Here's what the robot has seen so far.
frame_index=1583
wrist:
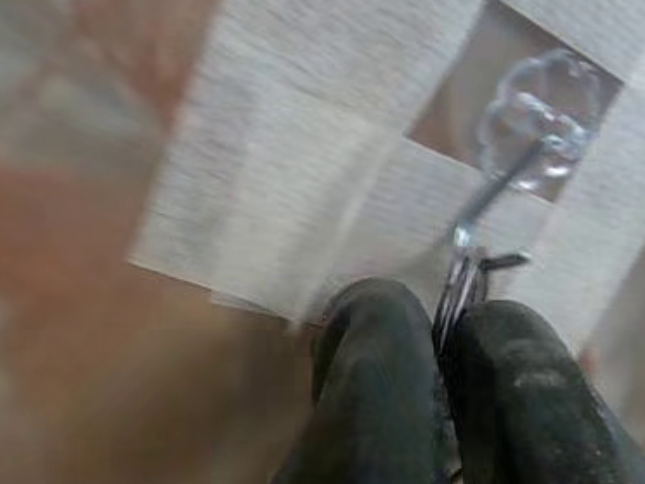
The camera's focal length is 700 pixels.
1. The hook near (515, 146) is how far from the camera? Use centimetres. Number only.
11.0
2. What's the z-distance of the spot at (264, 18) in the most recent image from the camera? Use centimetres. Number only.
8.7
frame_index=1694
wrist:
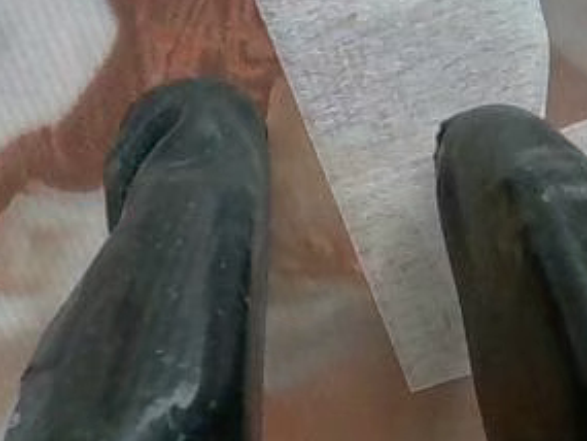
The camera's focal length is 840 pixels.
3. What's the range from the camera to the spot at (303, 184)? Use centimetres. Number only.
11.6
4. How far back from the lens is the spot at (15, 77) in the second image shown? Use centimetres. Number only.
11.1
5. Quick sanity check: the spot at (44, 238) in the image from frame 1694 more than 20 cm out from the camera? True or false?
False
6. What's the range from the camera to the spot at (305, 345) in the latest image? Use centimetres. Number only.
12.3
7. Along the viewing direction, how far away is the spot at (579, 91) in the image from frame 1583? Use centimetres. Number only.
11.0
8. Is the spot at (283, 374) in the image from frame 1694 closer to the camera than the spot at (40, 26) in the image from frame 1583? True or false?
False
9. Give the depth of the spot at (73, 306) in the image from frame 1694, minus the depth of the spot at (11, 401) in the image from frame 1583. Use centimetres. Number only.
-2.6
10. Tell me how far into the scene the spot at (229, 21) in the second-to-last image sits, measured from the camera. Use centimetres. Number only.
8.5
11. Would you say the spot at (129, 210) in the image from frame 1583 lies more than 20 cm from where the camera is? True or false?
False
